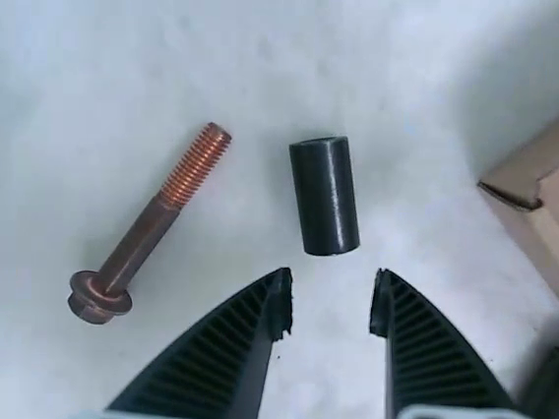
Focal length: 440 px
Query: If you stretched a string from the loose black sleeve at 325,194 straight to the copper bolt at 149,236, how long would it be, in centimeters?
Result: 6 cm
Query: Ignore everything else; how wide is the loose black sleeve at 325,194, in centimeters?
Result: 2 cm
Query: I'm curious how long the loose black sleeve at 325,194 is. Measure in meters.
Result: 0.04 m
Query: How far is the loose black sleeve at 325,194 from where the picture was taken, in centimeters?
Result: 14 cm
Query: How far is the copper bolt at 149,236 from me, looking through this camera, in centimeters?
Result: 15 cm
